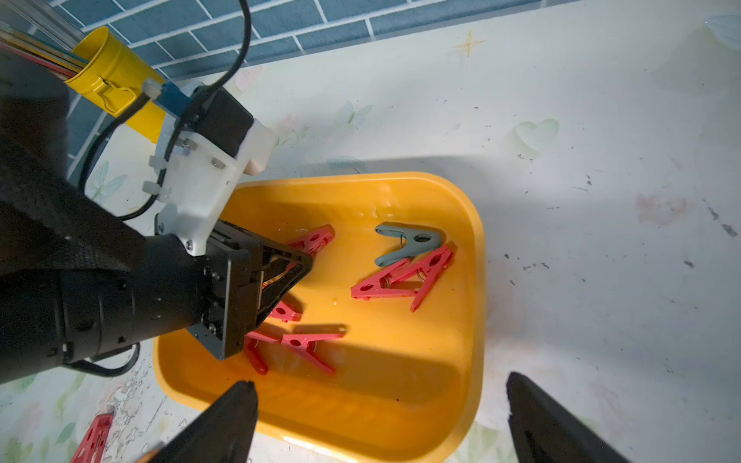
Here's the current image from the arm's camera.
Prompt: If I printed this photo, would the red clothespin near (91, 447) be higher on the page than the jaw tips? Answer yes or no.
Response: No.

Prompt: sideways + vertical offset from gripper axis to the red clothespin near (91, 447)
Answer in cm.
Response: You'd move 29.4 centimetres to the left and 21.0 centimetres down.

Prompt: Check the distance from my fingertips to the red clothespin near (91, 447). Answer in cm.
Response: 37.1 centimetres from the fingertips.

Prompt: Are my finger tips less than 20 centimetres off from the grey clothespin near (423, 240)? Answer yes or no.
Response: Yes

